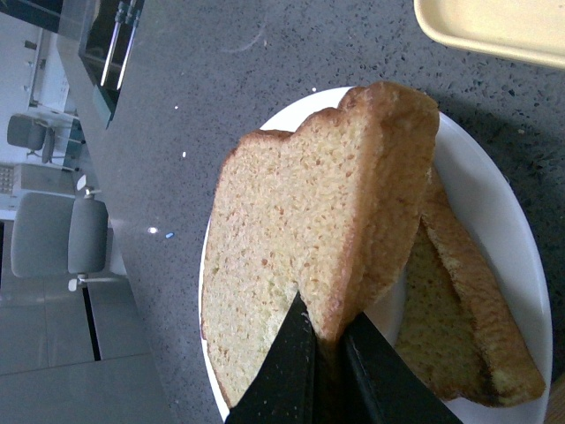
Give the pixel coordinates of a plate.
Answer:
<495, 220>
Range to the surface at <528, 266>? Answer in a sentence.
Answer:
It's about 9.9 cm away.
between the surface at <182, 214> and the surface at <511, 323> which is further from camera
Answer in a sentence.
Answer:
The surface at <182, 214> is the farther one.
